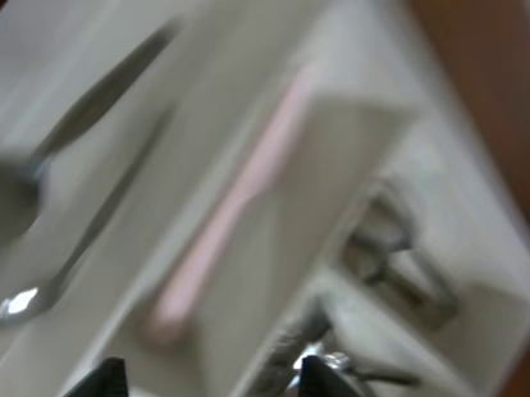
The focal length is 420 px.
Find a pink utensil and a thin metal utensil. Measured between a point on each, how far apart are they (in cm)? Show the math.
Pink utensil: at (170, 314), depth ≈ 21.9 cm
Thin metal utensil: at (33, 300), depth ≈ 19.0 cm
Difference in the image plane ≈ 6.1 cm
Depth difference = 21.9 - 19.0 = 2.9 cm
Distance = √(difference in the image plane² + depth difference²) = √(6.1² + 2.9²) = 6.8 cm
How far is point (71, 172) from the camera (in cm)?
18.6
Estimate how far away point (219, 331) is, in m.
0.221
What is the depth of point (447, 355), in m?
0.365
